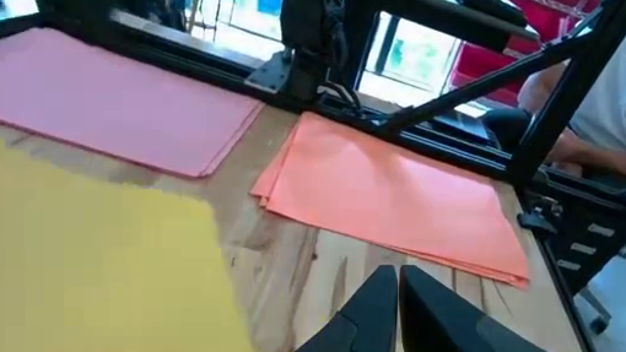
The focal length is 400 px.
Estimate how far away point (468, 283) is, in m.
0.421
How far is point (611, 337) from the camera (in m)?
1.437
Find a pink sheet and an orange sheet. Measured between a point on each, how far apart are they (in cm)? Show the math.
Pink sheet: at (54, 86), depth ≈ 46.7 cm
Orange sheet: at (343, 182), depth ≈ 49.5 cm
Offset across the image ≈ 35.9 cm
Depth offset = 49.5 - 46.7 = 2.8 cm
Total distance = sqrt(offset across the image^2 + depth offset^2) = sqrt(35.9^2 + 2.8^2) = 36.0 cm
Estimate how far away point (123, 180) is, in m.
0.390
